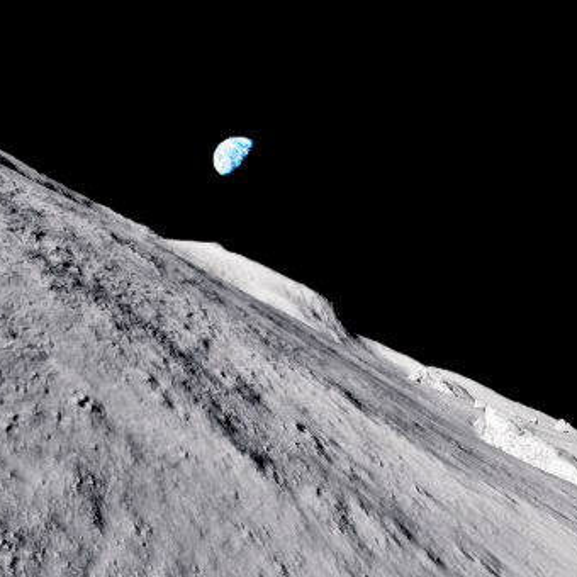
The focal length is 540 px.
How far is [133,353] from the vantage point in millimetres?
22453

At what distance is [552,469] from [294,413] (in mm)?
50877

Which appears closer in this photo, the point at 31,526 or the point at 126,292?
the point at 31,526

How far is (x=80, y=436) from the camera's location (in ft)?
46.4

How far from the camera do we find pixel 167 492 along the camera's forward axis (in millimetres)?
14212

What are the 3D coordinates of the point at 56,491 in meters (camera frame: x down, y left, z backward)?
(4.31, 5.02, -11.69)

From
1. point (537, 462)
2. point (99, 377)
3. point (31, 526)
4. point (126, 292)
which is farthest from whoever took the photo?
point (537, 462)

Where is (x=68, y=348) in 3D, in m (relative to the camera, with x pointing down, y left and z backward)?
(2.14, 7.93, -18.97)

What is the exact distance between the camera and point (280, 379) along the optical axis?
33.6m

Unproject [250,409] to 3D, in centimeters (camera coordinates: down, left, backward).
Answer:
(514, 181, -2422)

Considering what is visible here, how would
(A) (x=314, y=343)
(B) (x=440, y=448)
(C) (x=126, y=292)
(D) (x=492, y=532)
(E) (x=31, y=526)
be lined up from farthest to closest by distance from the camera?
(A) (x=314, y=343)
(B) (x=440, y=448)
(C) (x=126, y=292)
(D) (x=492, y=532)
(E) (x=31, y=526)

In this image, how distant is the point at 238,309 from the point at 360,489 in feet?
125

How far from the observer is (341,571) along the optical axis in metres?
15.8

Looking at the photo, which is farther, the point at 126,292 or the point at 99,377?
the point at 126,292

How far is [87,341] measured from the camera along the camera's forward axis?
2068 cm

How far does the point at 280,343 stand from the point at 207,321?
12.2 m

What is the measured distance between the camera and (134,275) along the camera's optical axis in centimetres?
4067

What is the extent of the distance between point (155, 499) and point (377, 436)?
67.5ft

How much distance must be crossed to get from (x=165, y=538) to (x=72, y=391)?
5802 millimetres

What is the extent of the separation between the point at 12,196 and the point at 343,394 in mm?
33417

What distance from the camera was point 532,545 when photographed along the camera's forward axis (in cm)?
2696

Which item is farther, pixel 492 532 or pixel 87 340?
pixel 492 532

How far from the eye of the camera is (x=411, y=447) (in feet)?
113
